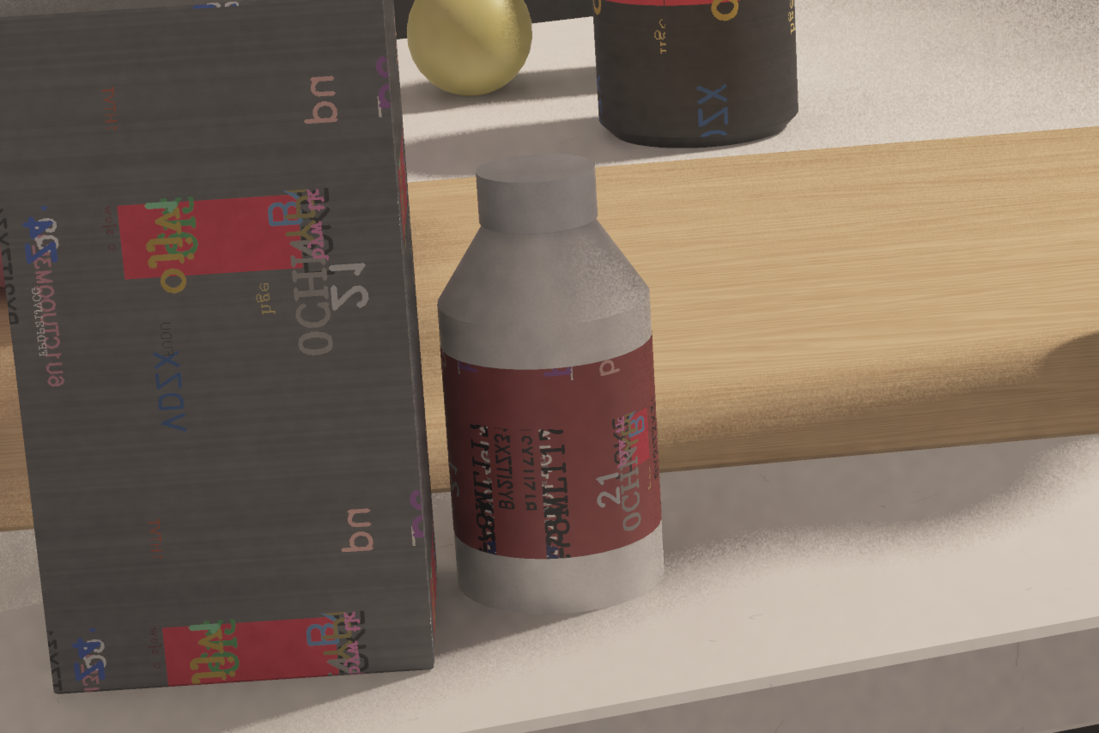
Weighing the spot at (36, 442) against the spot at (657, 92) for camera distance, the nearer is the spot at (36, 442).
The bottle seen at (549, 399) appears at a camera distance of 73.4 centimeters.
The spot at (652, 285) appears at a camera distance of 102.9 centimeters.
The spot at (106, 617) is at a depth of 71.5 centimeters.
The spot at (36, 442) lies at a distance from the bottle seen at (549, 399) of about 12.6 centimeters.
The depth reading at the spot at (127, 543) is 70.9 centimeters.
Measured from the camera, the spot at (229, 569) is 71.2 centimeters away.
